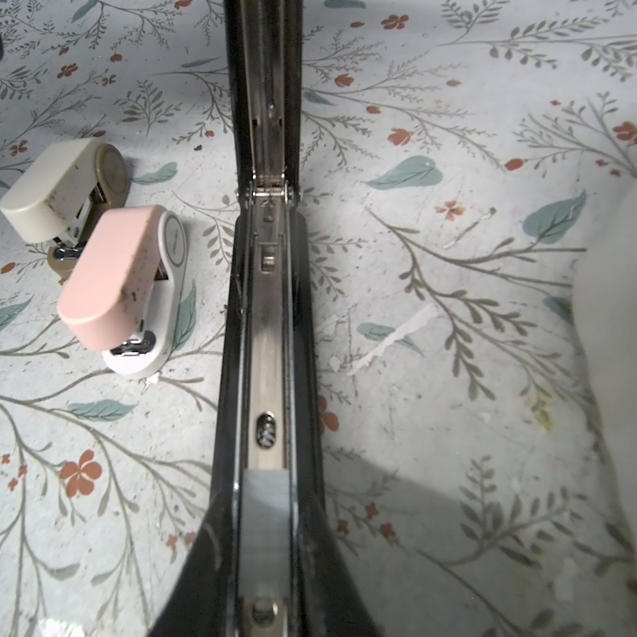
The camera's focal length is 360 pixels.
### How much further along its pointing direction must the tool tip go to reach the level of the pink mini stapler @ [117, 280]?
5.1 cm or so.

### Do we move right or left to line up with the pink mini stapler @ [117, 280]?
Pretty sure it's left.

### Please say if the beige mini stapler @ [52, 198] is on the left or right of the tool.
For the beige mini stapler @ [52, 198], it's left.

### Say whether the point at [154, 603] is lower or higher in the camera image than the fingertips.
The point at [154, 603] is lower in the camera image.

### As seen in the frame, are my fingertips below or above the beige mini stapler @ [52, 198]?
In the frame, the fingertips are below the beige mini stapler @ [52, 198].

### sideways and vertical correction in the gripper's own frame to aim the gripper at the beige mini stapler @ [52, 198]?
The gripper should go 8.6 cm to the left and 5.9 cm up.

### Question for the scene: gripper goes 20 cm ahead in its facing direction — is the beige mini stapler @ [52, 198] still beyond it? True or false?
False

